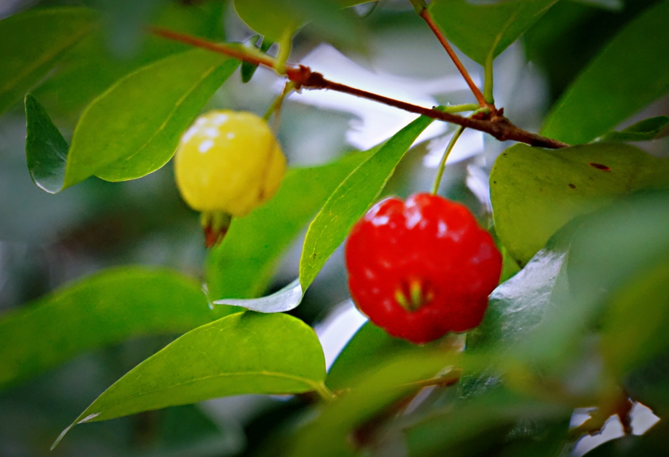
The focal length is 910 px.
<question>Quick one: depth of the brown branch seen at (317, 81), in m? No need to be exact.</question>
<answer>It's roughly 0.15 m from the lens.</answer>
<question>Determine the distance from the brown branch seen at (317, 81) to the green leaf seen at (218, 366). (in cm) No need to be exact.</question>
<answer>Close to 5 cm.</answer>
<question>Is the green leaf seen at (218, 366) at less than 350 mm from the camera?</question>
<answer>yes</answer>
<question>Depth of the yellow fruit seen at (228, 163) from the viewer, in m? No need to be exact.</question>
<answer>0.15 m, roughly.</answer>
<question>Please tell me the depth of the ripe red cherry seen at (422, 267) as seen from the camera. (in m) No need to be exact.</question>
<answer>Estimated at 0.15 m.</answer>
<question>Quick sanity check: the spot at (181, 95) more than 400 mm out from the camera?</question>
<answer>no</answer>
